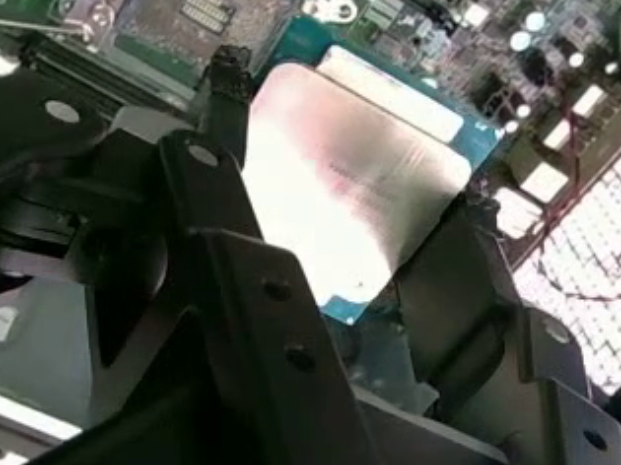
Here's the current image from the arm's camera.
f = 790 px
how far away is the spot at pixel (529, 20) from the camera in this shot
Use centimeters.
Approx. 31.7 centimeters.

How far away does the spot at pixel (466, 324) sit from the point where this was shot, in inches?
Approx. 5.2 inches.

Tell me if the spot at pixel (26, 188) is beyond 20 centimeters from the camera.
No.

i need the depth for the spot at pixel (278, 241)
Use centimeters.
Approx. 15.3 centimeters.

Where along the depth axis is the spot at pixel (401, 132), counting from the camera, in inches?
Approx. 5.6 inches.

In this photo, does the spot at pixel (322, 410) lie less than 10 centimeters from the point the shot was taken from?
Yes.

